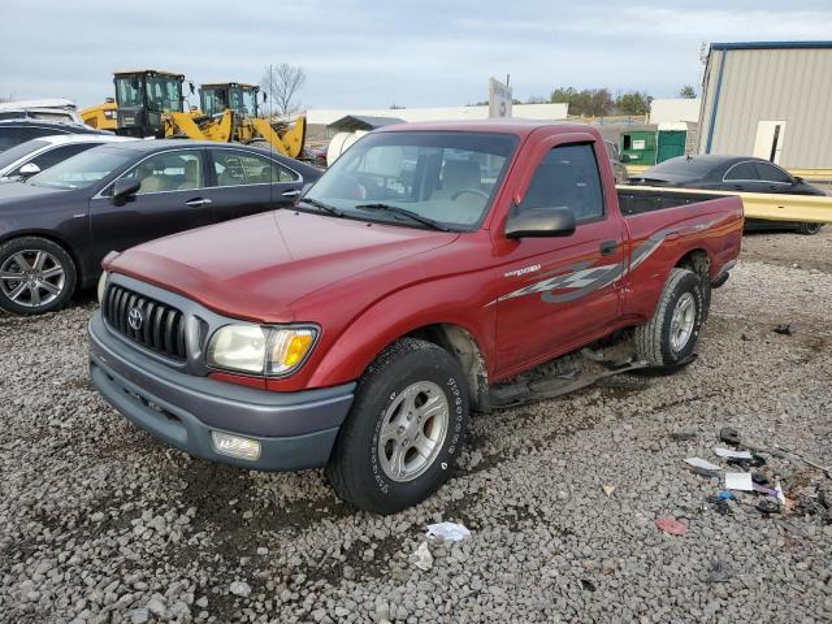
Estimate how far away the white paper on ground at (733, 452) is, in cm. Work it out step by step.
Edge pixels: (714, 451), (752, 456)
True size: about 22.6 cm
Apparent size = sqrt((752 - 714)^2 + (456 - 451)^2) = 38 px
Focal length: about 660 px
Distance from the camera = focal length * true size / apparent size = 660 * 22.6 / 38 = 392.5 cm
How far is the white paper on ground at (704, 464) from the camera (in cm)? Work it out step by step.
Edge pixels: (683, 459), (720, 467)
True size: about 21.2 cm
Apparent size = sqrt((720 - 683)^2 + (467 - 459)^2) = 38 px
Distance from the camera = focal length * true size / apparent size = 660 * 21.2 / 38 = 368.2 cm
